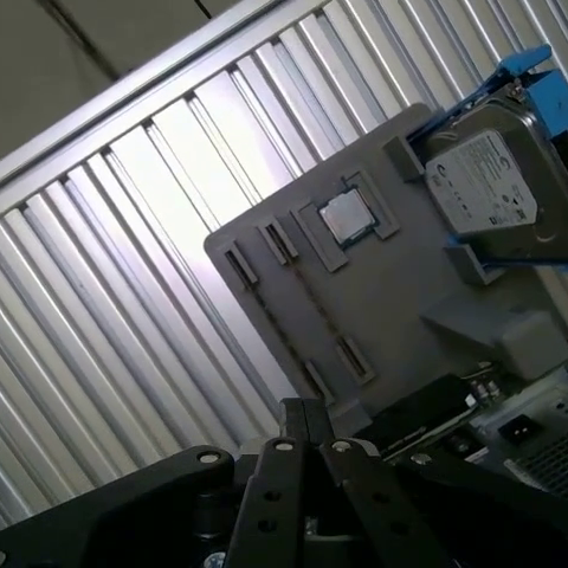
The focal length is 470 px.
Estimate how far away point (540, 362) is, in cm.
23.7
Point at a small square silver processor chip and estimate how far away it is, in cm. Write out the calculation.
Position in the image: (347, 215)
Edge pixels: (336, 198), (359, 236)
Apparent size = √((359 − 336)² + (236 − 198)²) = 44 px
Real size ≈ 3.4 cm
Depth = focal length × real size / apparent size = 470 × 3.4 / 44 = 36.3 cm
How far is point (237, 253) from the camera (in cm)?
34.3
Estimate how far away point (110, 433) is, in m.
0.381
